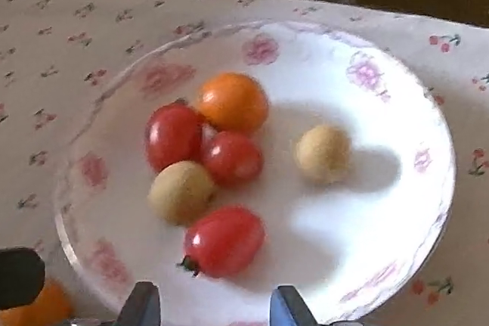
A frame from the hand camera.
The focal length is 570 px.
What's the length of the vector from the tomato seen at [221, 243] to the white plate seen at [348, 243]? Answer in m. 0.059 m
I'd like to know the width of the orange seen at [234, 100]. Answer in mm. 36 mm
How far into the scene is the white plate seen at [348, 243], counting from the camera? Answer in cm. 25.1 cm
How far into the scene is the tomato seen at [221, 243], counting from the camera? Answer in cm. 23.9 cm
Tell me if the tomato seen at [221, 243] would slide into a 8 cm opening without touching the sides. yes
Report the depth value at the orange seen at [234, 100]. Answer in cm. 28.0 cm
